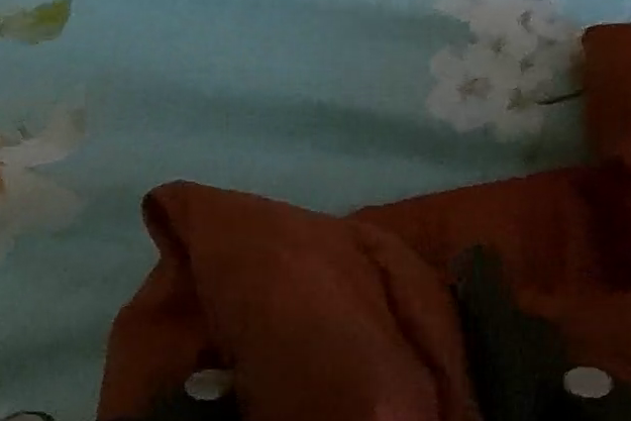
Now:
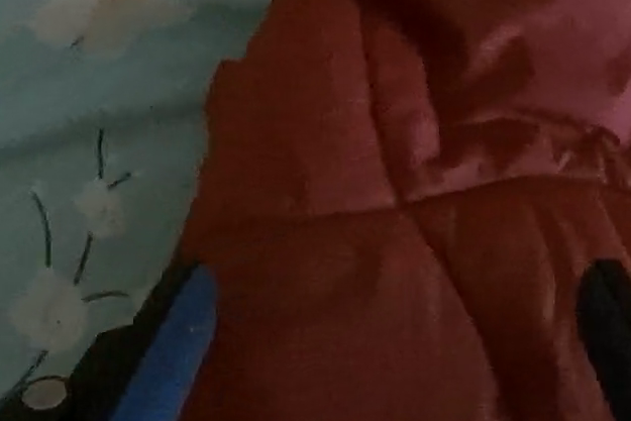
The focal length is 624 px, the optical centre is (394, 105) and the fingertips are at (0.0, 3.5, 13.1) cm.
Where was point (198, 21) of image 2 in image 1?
[93, 216]
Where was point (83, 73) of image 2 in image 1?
out of view
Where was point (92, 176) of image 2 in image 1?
out of view
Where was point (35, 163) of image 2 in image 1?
out of view
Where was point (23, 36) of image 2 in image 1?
out of view
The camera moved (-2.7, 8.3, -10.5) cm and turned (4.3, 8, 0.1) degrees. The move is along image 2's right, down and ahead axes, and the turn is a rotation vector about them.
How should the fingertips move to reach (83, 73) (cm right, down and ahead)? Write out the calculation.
Match in image 1: out of view, so can't triangulate
Estimated depth ≈ 22.7 cm
Right of the camera ≈ -12.4 cm
Down from the camera ≈ -1.3 cm
Offset = (right, down, depth) − fingertips = (-12.4, -1.3, 22.7) − (0.0, 3.5, 13.1) = (-12.4, -4.8, 9.6) cm
Between the fingers? no
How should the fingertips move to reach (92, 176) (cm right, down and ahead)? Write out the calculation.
Match in image 1: out of view, so can't triangulate
Estimated depth ≈ 21.2 cm
Right of the camera ≈ -11.3 cm
Down from the camera ≈ 2.6 cm
Offset = (right, down, depth) − fingertips = (-11.3, 2.6, 21.2) − (0.0, 3.5, 13.1) = (-11.3, -0.9, 8.1) cm
Between the fingers? no
